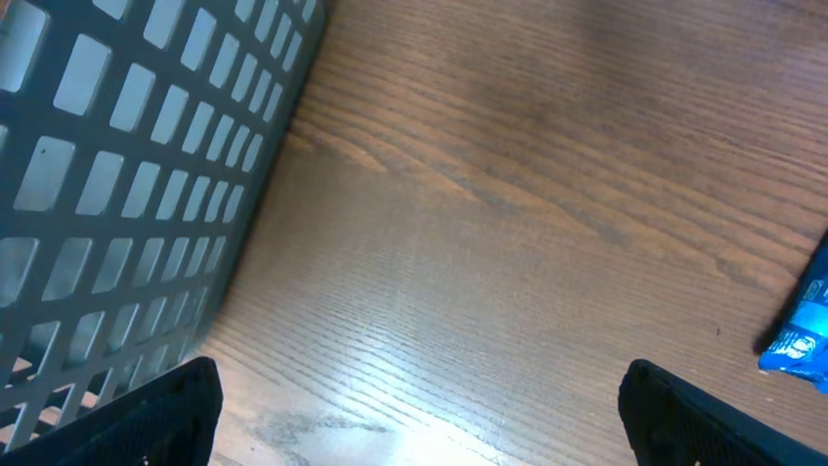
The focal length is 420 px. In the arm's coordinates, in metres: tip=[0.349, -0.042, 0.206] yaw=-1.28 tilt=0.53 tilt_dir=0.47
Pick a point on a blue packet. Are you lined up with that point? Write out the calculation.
Blue packet: pixel (795, 356)
Spot straight below the gripper: (445, 298)
Gap right in the image ≈ 0.225 m
Gap up in the image ≈ -0.031 m
Image right, in the arm's axes = (cos(yaw), sin(yaw)) = (cos(-1.28), sin(-1.28)) = (0.287, -0.958)
Image up, in the arm's axes = (-sin(yaw), cos(yaw)) = (0.958, 0.287)
Move = gap right × image right + gap up × image up = 0.225 × (0.287, -0.958) + (-0.031) × (0.958, 0.287) = (0.035, -0.224) m
Target = tip + move = (0.349, -0.042) + (0.035, -0.224) = (0.384, -0.266) m
Distance to move = √(0.035² + (-0.224)²) = 0.227 m
Lined up (within 0.02 m)? 0.227 ≥ 0.02, so no
